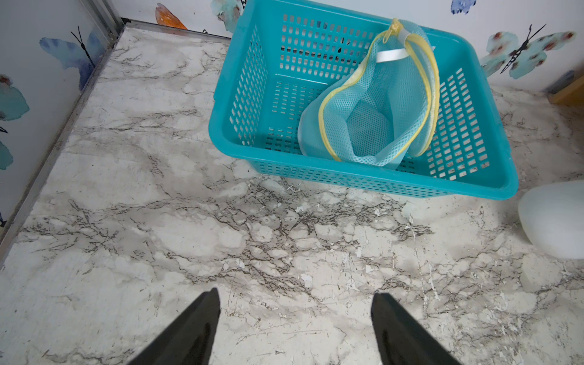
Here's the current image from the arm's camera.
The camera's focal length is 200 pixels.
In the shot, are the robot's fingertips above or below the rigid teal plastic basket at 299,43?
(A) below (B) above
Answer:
A
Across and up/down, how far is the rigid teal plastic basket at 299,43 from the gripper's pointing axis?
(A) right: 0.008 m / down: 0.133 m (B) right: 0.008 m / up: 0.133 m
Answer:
B
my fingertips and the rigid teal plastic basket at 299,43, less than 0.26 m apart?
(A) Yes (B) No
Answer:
B
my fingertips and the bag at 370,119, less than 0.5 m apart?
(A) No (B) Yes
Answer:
B
